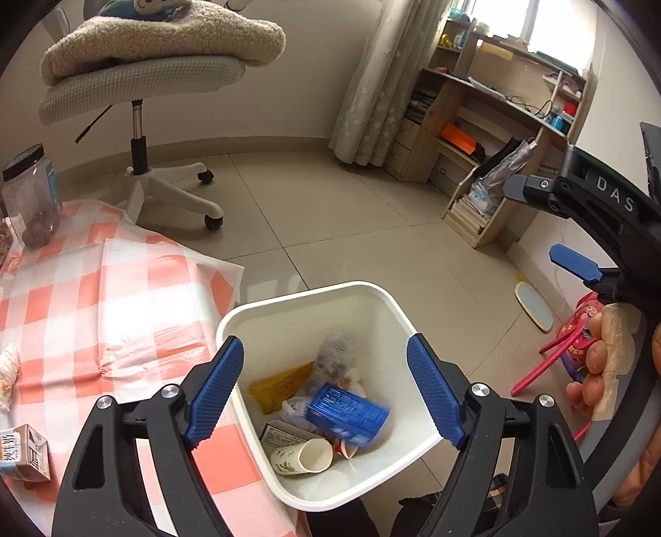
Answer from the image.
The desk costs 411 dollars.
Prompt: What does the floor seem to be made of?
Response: Beige tiles

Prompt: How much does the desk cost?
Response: The desk costs 411 dollars.

Prompt: Camera-to-spot at (207, 450) range? [m] Number only.
Response: 0.160

Prompt: Does the paper cup near (303, 457) fall at a range of less than 0.16 m from the camera?
Response: no

Prompt: Calculate the distance from the paper cup near (303, 457) to the white bin near (383, 298). [m] Number only.
Response: 0.272

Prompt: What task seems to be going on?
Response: Putting trash in a bin

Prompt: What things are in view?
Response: Bin with trash, office chair, desk, curtain, checked cloth, clear jar, gripper

